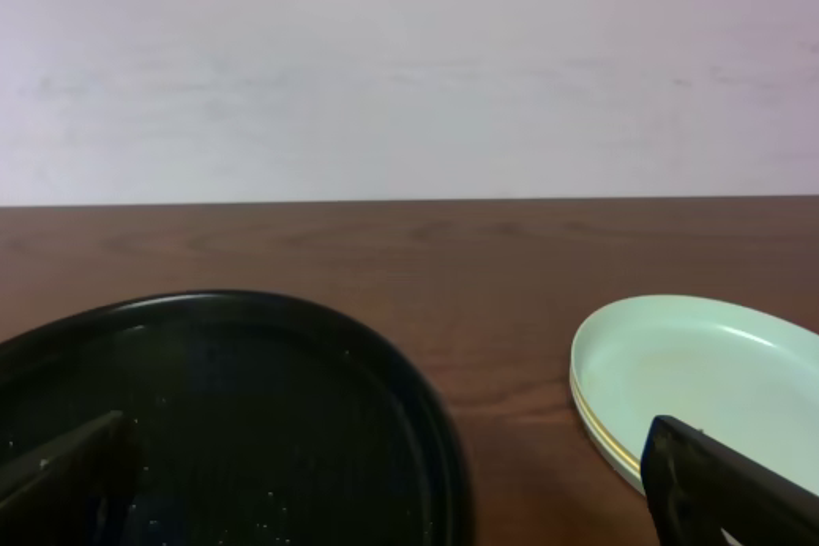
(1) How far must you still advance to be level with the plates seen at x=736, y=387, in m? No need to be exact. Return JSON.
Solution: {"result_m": 0.20}
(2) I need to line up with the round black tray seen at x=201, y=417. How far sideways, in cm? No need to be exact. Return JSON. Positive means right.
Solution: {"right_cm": -12}
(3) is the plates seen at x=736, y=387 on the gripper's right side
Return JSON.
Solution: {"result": true}
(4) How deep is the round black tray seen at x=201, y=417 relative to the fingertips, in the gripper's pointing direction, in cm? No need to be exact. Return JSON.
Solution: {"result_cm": 19}
